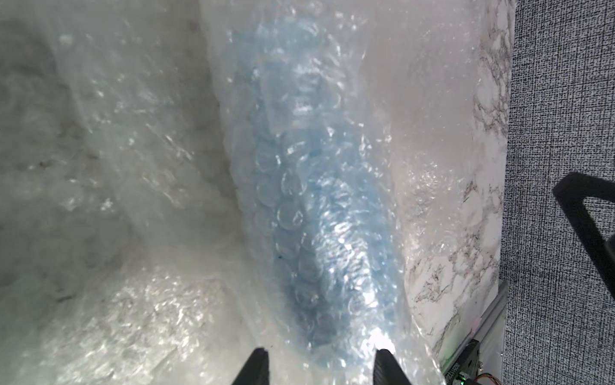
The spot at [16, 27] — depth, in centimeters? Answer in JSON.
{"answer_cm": 8.9}

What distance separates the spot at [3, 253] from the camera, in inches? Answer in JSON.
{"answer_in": 3.5}

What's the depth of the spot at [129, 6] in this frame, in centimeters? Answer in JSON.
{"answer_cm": 10.7}

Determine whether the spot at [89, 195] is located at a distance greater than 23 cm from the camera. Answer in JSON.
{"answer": false}

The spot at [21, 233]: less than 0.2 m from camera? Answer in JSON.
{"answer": true}

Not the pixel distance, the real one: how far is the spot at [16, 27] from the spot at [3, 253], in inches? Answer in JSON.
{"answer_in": 2.5}

